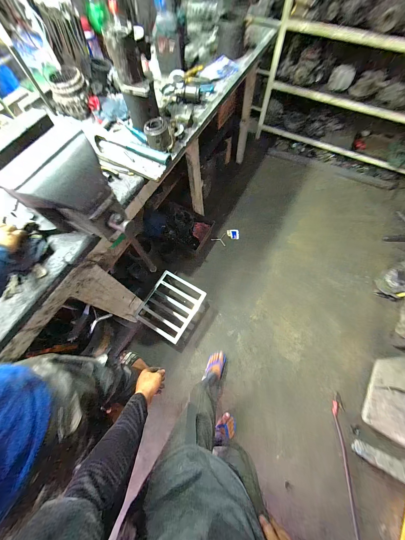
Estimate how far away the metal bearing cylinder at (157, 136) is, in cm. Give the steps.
Opposite edges: (158, 116), (159, 151)
Actual size: about 12.3 cm
Size in pixels = sqrt((159 - 158)^2 + (151 - 116)^2) = 35 px
Focal length: about 200 px
Depth = focal length * actual size / size in pixels = 200 * 12.3 / 35 = 70.3 cm
